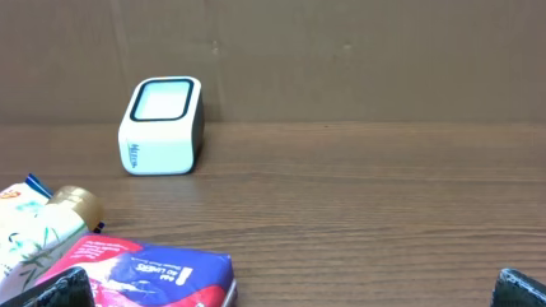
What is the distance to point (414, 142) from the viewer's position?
557mm

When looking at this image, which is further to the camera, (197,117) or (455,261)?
(197,117)

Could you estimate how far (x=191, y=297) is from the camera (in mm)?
265

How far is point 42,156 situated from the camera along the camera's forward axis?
0.587 metres

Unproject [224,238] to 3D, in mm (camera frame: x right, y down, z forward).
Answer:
(-46, 81, 400)

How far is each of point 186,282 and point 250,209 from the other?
0.170 meters

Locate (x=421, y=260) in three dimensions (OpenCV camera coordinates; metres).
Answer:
(0.130, 0.093, 0.356)

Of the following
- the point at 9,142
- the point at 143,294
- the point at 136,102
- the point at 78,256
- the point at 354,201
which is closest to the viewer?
the point at 143,294

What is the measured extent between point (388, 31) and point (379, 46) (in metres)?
0.024

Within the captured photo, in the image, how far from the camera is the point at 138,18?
0.604 m

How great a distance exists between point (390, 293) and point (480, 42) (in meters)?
0.402

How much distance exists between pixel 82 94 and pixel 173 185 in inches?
11.54

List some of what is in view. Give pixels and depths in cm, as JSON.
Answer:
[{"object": "scanner", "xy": [161, 125], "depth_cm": 49.9}, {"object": "red pack", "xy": [145, 293], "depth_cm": 26.7}]

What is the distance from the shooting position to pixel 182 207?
1.488 ft

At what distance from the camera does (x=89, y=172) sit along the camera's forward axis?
1.759 ft

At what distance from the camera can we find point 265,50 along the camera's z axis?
60.2 centimetres

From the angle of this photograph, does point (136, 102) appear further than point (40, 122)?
No

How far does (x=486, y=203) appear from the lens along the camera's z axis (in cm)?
42.1
